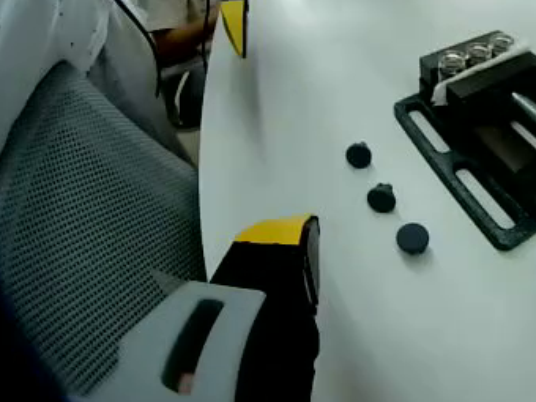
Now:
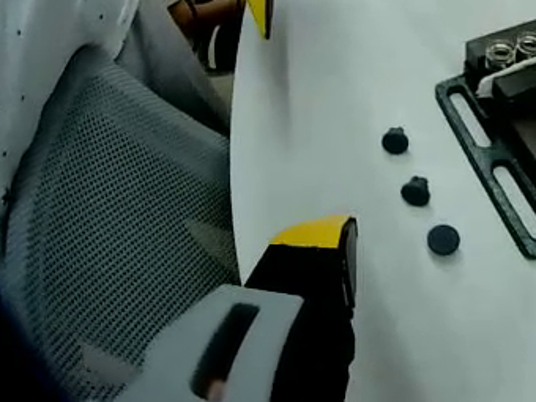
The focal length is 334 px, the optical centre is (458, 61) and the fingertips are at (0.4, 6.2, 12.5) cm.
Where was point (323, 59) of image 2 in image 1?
[289, 87]
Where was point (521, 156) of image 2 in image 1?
[482, 158]
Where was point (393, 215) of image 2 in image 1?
[359, 222]
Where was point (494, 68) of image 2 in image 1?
[446, 76]
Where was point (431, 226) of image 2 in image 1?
[399, 227]
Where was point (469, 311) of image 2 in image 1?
[440, 304]
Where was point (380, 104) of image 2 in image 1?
[343, 122]
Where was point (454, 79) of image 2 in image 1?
[412, 97]
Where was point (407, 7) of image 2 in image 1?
[365, 38]
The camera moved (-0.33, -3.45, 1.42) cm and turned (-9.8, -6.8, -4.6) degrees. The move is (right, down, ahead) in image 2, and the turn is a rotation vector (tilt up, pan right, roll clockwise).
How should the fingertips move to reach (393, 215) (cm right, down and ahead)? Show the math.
Same point in image 1: (359, 222)
Lens distortion: noticeable, but triangulation still works here
Corrected for the turn = (359, 222) rotated by (9.8, 6.8, 4.6) degrees = (396, 147)
Shift in y = 147 - 215 = -68 px
Pixels from centre = 147 - 61 = 86 px
Depth = (focal length * move down - pixels from centre * move ahead) / shift = (334 * (-3.45) - 86 * 1.42) / (-68) = (-1152.3 - 122.12) / (-68) = -1274.42 / (-68) = 18.7 cm
Right of the camera: about -4.0 cm
Down from the camera: about 9.4 cm
Offset = (right, down, depth) - fingertips = (-4.0, 9.4, 18.7) - (0.4, 6.2, 12.5) = (-4.4, 3.2, 6.2) cm
Is that point where the fingertips would close? no
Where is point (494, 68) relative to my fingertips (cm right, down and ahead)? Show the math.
Same point in image 1: (446, 76)
Lens distortion: small
Corrected for the turn = (446, 76) rotated by (9.8, 6.8, 4.6) degrees = (487, 19)
Shift in y = 19 - 68 = -49 px
Pixels from centre = 19 - 61 = -42 px
Depth = (focal length * move down - pixels from centre * move ahead) / shift = (334 * (-3.45) - (-42) * 1.42) / (-49) = (-1152.3 - (-59.64)) / (-49) = -1092.66 / (-49) = 22.3 cm
Right of the camera = (x - centre x) * depth / focal length = (494 - 458) * 22.3 / 334 = 2.4 cm
Down from the camera = (y - centre y) * depth / focal length = (68 - 61) * 22.3 / 334 = 0.5 cm
Offset = (right, down, depth) - fingertips = (2.4, 0.5, 22.3) - (0.4, 6.2, 12.5) = (2.0, -5.7, 9.8) cm
Is that point where the fingertips would close? no
